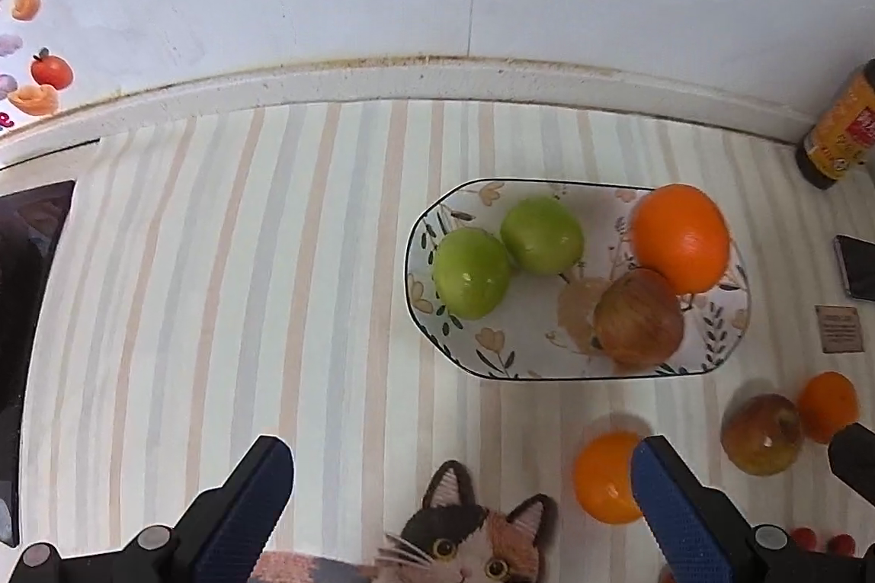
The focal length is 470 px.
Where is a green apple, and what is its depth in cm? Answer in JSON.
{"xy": [470, 270], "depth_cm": 30.4}
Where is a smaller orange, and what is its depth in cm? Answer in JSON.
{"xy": [601, 466], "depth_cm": 27.6}
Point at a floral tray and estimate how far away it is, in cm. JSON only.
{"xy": [538, 336], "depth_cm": 34.0}
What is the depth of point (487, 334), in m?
0.339
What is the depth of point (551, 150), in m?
0.407
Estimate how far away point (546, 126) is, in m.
0.416
